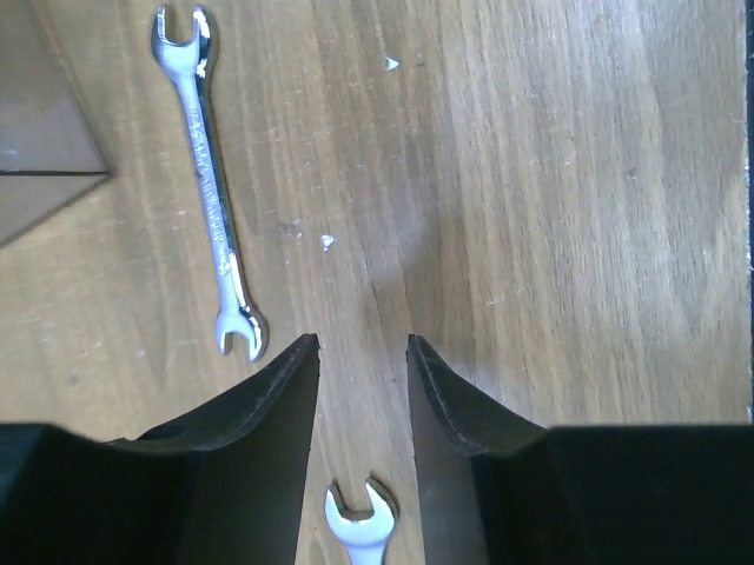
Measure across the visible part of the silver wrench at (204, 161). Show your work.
True size ≈ 12.3 cm
Edges: (184, 44), (234, 332)
Size in pixels = sqrt((234 - 184)^2 + (332 - 44)^2) = 292 px
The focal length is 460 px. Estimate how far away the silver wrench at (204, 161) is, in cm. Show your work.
Depth = focal length * true size / size in pixels = 460 * 12.3 / 292 = 19.4 cm
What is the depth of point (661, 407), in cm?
16.6
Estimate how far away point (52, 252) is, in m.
0.231
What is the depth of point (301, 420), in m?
0.114
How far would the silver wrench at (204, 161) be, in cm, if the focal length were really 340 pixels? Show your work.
Depth = focal length * true size / size in pixels = 340 * 12.3 / 292 = 14.3 cm
